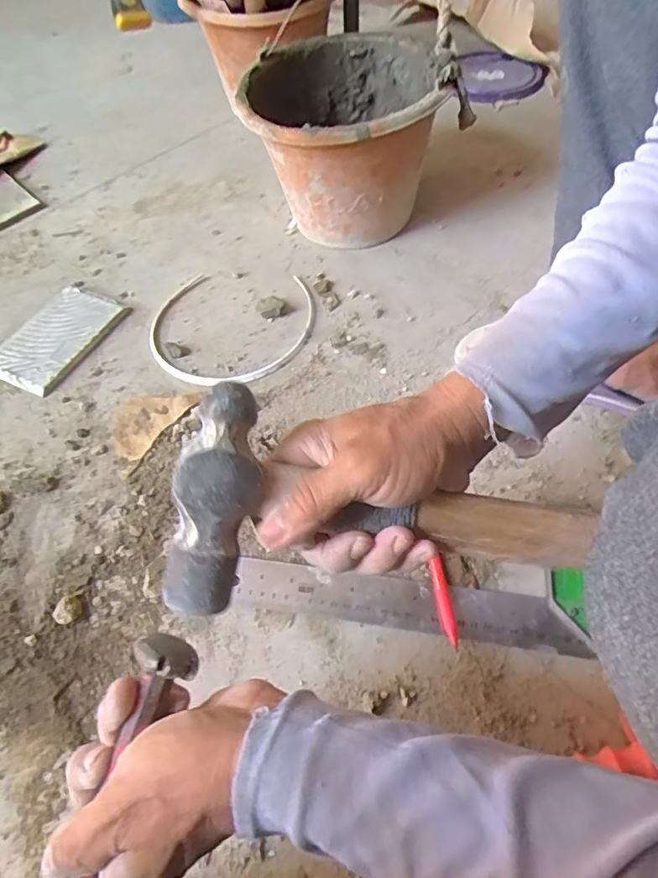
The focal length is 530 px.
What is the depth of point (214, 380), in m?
0.621
